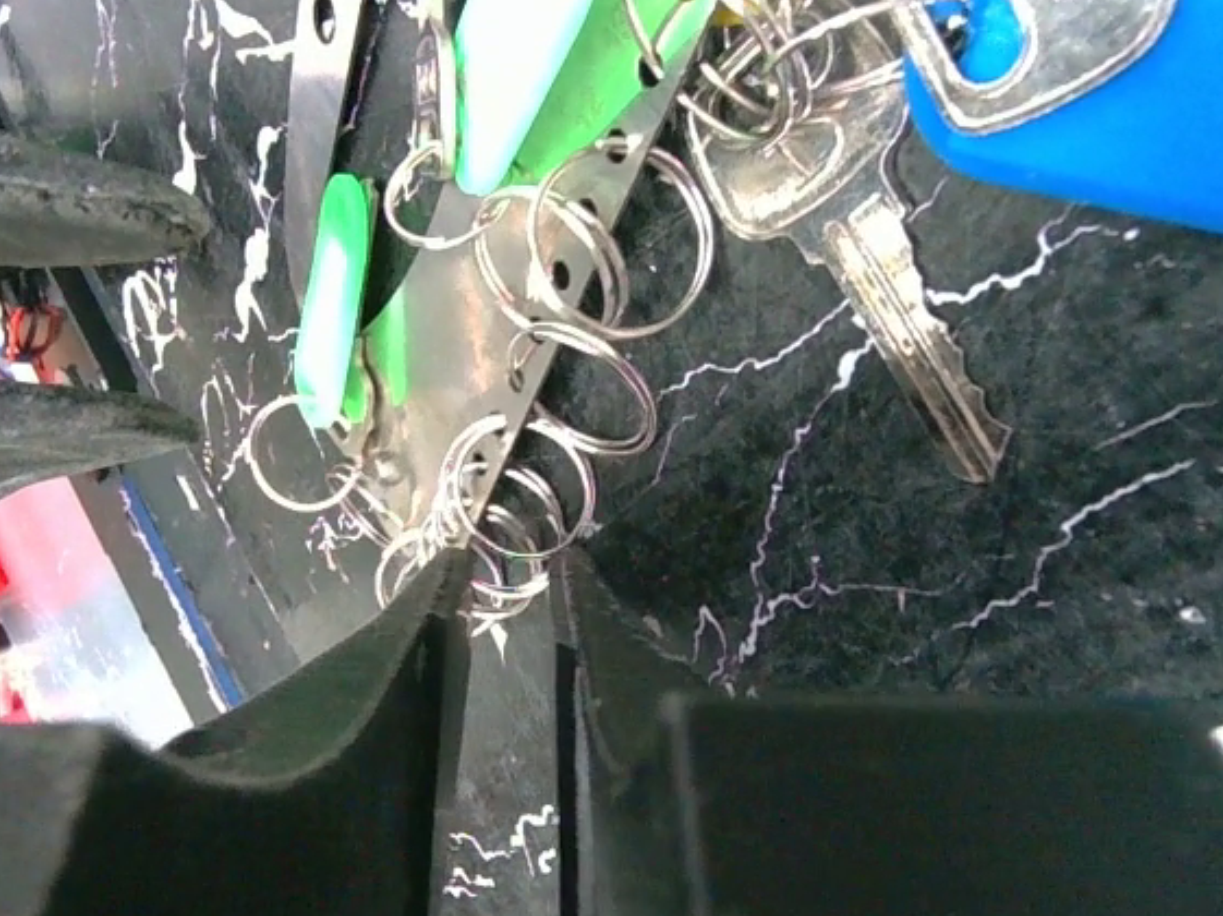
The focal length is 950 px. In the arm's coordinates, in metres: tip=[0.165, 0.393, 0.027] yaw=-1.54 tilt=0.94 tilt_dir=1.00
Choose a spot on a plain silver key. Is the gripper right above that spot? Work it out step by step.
Plain silver key: pixel (805, 190)
Where the gripper would land: (554, 546)
Error right in the picture ≈ 0.043 m
Error up in the picture ≈ 0.061 m
Picture right, in the arm's axes = (cos(yaw), sin(yaw)) = (cos(-1.54), sin(-1.54)) = (0.031, -1.000)
Picture up, in the arm's axes = (-sin(yaw), cos(yaw)) = (1.000, 0.031)
Move = error right * picture right + error up * picture up = 0.043 * (0.031, -1.000) + 0.061 * (1.000, 0.031) = (0.062, -0.041) m
New position = tip + move = (0.165, 0.393) + (0.062, -0.041) = (0.227, 0.352) m
Length of the move = sqrt(0.062^2 + (-0.041)^2) = 0.074 m
Lined up (within 0.02 m)? 0.074 >= 0.02, so no
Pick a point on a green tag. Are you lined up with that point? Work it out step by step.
Green tag: pixel (330, 380)
Where the gripper would land: (554, 546)
Error right in the picture ≈ -0.050 m
Error up in the picture ≈ 0.019 m
Picture right, in the arm's axes = (cos(yaw), sin(yaw)) = (cos(-1.54), sin(-1.54)) = (0.031, -1.000)
Picture up, in the arm's axes = (-sin(yaw), cos(yaw)) = (1.000, 0.031)
Move = error right * picture right + error up * picture up = -0.050 * (0.031, -1.000) + 0.019 * (1.000, 0.031) = (0.017, 0.051) m
New position = tip + move = (0.165, 0.393) + (0.017, 0.051) = (0.182, 0.444) m
Length of the move = sqrt(0.017^2 + 0.051^2) = 0.054 m
Lined up (within 0.02 m)? 0.054 >= 0.02, so no
